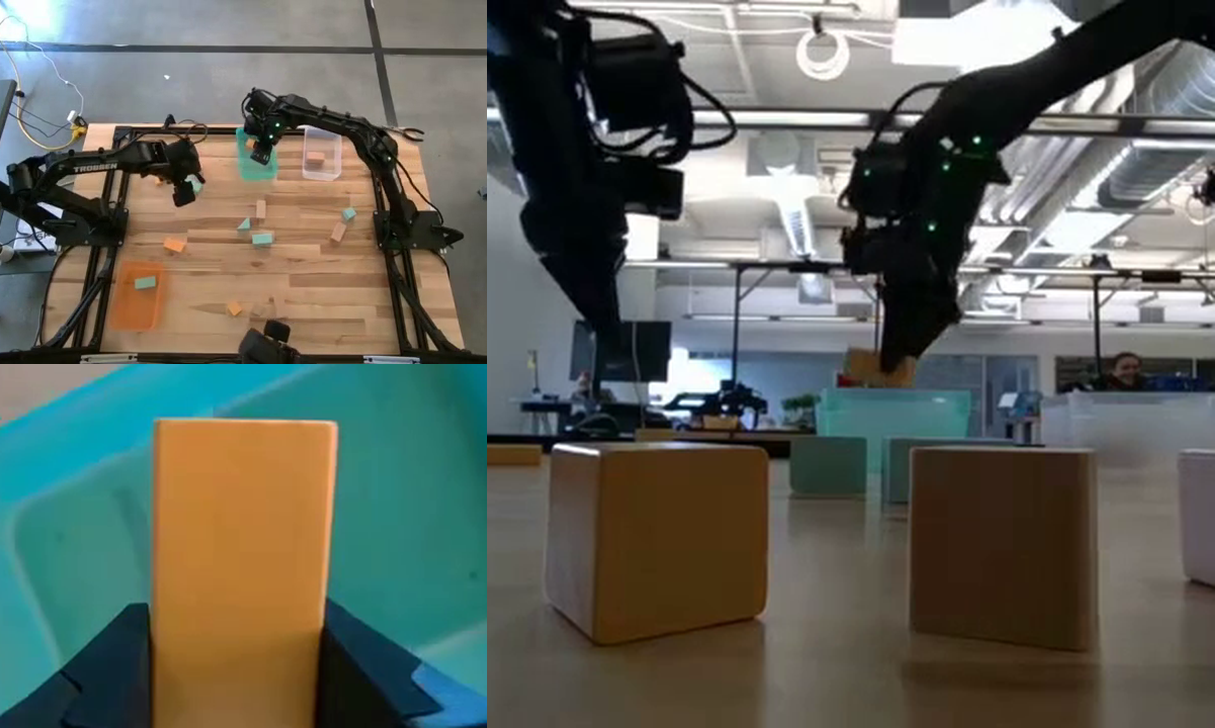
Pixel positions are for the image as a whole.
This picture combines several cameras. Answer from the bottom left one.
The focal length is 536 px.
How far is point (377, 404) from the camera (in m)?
0.188
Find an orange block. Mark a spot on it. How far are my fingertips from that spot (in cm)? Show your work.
Where the fingertips would meet: pixel (223, 624), depth ≈ 10.9 cm
Orange block: pixel (244, 574), depth ≈ 8.8 cm
Ahead = object depth − fingertip depth = 8.8 − 10.9 = -2.1 cm
Right of the fingertips ≈ 0.1 cm
Down from the fingertips ≈ -1.2 cm
Straight-line distance = √(ahead² + right² + down²) = √((-2.1)² + 0.1² + (-1.2)²) = 2.4 cm
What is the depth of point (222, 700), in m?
0.090
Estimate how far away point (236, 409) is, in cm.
19.2
